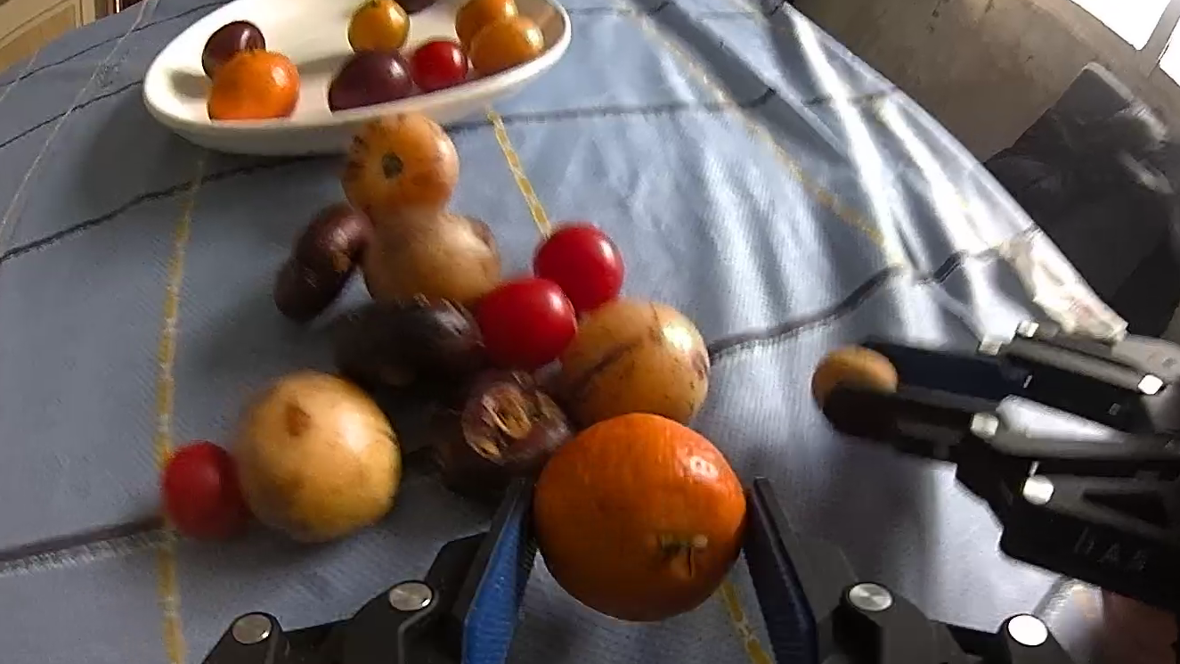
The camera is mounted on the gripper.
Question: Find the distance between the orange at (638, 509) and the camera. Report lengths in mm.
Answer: Looks like 99 millimetres.

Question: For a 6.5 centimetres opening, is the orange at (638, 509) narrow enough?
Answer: yes

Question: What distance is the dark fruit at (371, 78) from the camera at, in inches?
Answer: The dark fruit at (371, 78) sits about 7.7 inches away.

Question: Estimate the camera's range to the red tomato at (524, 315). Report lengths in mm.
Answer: Around 160 millimetres.

